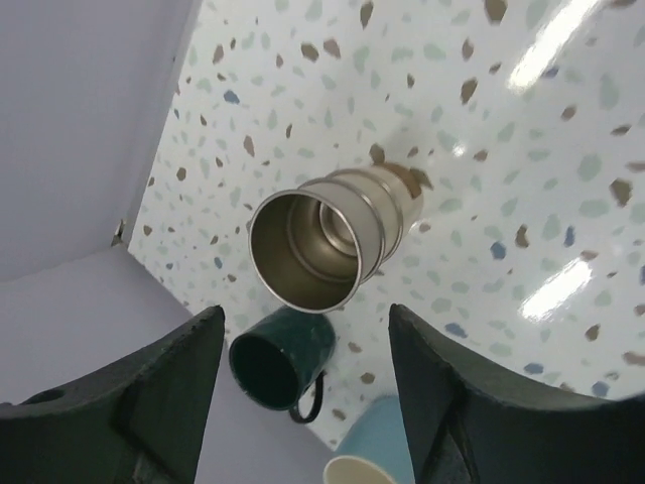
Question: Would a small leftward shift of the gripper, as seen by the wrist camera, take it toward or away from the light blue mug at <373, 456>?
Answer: Away from

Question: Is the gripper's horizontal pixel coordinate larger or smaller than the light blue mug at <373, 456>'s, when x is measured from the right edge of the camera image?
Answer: Larger

